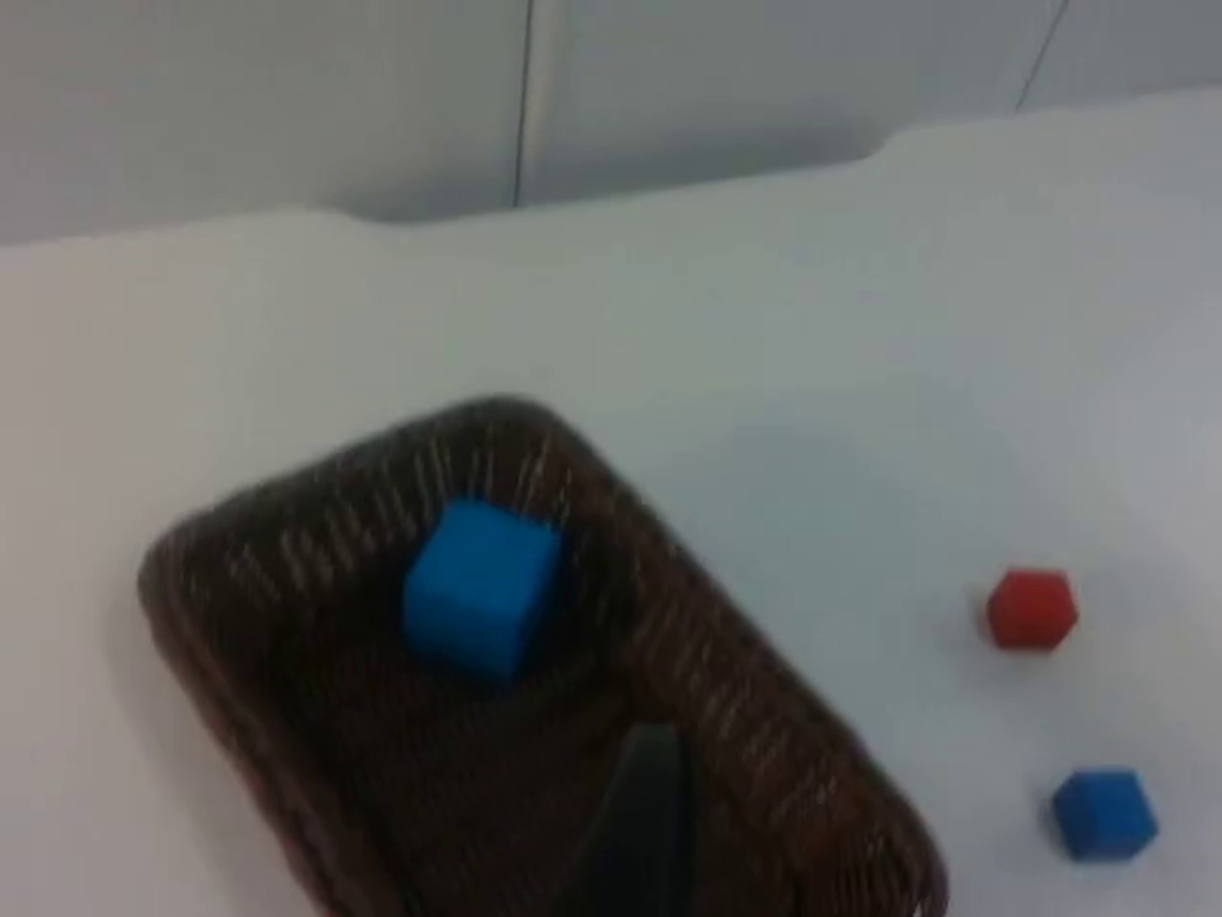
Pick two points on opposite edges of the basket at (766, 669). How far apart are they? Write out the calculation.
True size ≈ 19.1 cm
Edge pixels: (298, 878), (740, 611)
Size in the image = √((740 − 298)² + (878 − 611)²) = 516 px
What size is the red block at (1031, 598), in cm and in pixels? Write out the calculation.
True size ≈ 3.8 cm
Edge pixels: (1031, 570), (1031, 650)
Size in the image = 650 − 570 = 80 px
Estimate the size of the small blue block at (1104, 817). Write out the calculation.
True size ≈ 3.8 cm
Edge pixels: (1104, 768), (1104, 862)
Size in the image = 862 − 768 = 94 px
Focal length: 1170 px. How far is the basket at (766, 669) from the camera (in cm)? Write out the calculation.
Distance from the camera = focal length × true size / size in the image = 1170 × 19.1 / 516 = 43.3 cm
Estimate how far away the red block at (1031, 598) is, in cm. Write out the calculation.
Distance from the camera = focal length × true size / size in the image = 1170 × 3.8 / 80 = 55.6 cm
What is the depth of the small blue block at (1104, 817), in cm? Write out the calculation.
Distance from the camera = focal length × true size / size in the image = 1170 × 3.8 / 94 = 47.3 cm
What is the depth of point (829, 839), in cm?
44.7
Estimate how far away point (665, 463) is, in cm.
61.3
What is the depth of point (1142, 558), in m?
0.61
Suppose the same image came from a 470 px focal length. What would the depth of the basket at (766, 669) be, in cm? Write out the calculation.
Distance from the camera = focal length × true size / size in the image = 470 × 19.1 / 516 = 17.4 cm
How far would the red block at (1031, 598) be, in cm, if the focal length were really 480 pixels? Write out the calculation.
Distance from the camera = focal length × true size / size in the image = 480 × 3.8 / 80 = 22.8 cm
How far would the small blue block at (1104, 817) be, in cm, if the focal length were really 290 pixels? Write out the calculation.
Distance from the camera = focal length × true size / size in the image = 290 × 3.8 / 94 = 11.7 cm
